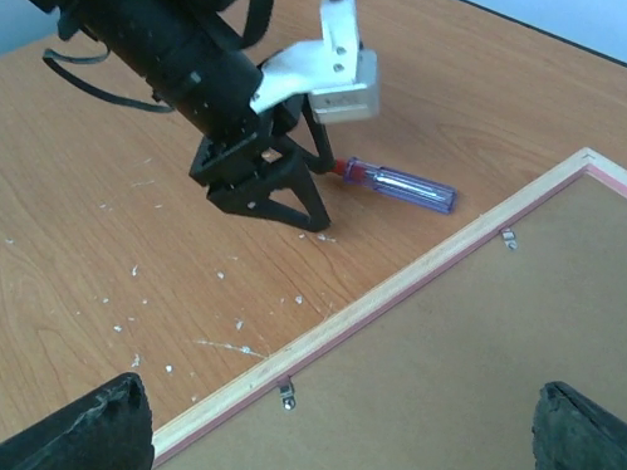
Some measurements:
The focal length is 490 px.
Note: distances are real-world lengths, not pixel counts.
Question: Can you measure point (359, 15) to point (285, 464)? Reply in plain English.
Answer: It comes to 0.531 m.

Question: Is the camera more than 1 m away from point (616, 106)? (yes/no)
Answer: no

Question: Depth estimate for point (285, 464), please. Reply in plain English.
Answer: The camera is 0.293 m from point (285, 464).

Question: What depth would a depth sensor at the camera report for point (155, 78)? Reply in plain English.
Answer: 0.291 m or so.

